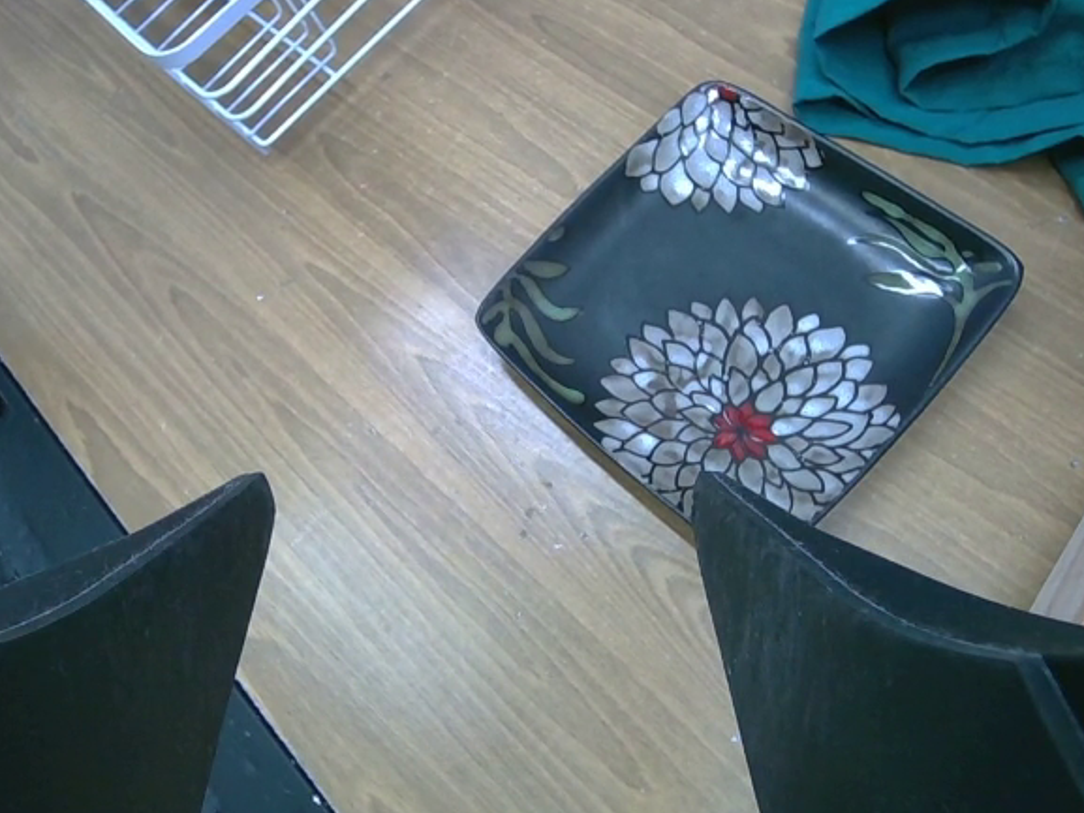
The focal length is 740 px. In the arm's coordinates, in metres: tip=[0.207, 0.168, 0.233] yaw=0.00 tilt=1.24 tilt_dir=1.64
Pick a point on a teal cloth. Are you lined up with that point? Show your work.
Teal cloth: pixel (955, 32)
Where the gripper would land, going straight down: (588, 594)
Offset right in the image: about 0.202 m
Offset up in the image: about 0.262 m
Image right, in the arm's axes = (cos(yaw), sin(yaw)) = (cos(0.00), sin(0.00)) = (1.000, 0.000)
Image up, in the arm's axes = (-sin(yaw), cos(yaw)) = (0.000, 1.000)
Move = offset right * image right + offset up * image up = 0.202 * (1.000, 0.000) + 0.262 * (0.000, 1.000) = (0.202, 0.262) m
Target = tip + move = (0.207, 0.168) + (0.202, 0.262) = (0.409, 0.430) m
Distance to move = sqrt(0.202^2 + 0.262^2) = 0.331 m
Lined up (within 0.02 m)? 0.331 >= 0.02, so no
